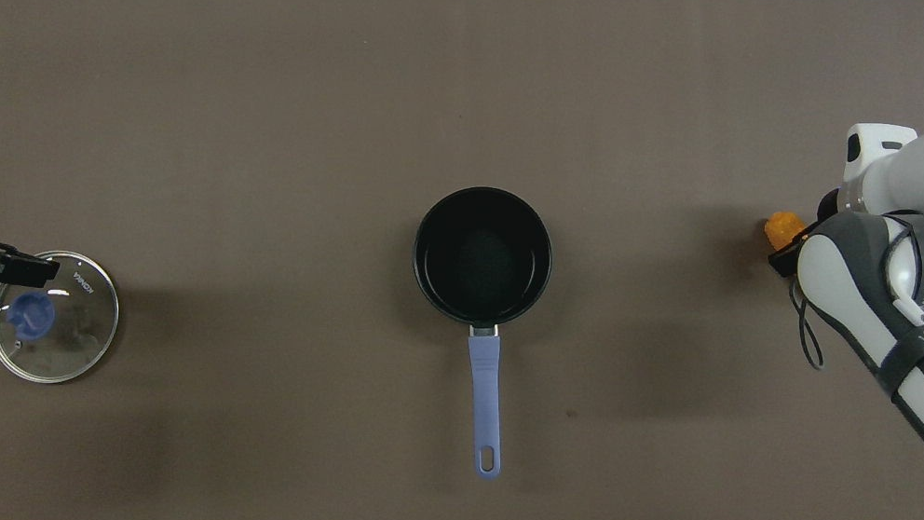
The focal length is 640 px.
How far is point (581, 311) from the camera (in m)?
0.865
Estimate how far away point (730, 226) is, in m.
0.889
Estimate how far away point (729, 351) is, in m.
0.860
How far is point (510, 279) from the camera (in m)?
0.871
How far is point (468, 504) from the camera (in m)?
0.832
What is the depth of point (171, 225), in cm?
86.8
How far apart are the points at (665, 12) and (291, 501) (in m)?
0.853
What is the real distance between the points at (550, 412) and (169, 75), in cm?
70.8
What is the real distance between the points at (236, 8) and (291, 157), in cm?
23.6
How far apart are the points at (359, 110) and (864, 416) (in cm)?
80.3
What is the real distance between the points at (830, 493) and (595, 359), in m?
0.353
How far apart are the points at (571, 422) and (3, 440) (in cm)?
74.0
